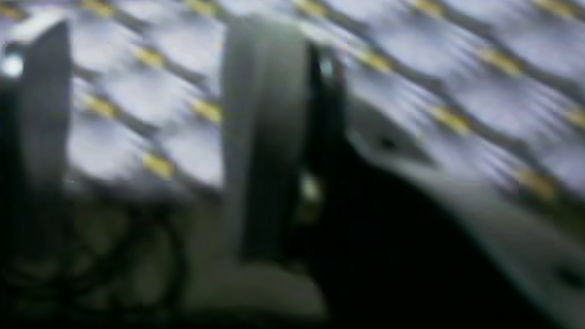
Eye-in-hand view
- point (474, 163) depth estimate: 20.4cm
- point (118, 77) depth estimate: 20.4cm
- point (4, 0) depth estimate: 20.6cm
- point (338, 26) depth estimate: 21.1cm
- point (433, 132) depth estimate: 20.6cm
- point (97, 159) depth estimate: 19.8cm
